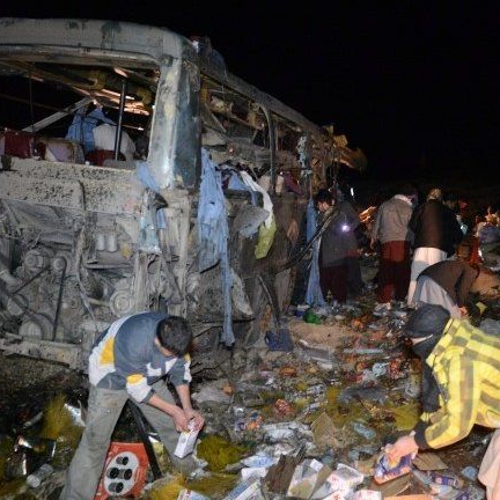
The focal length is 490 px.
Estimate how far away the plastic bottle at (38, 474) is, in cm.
326.6
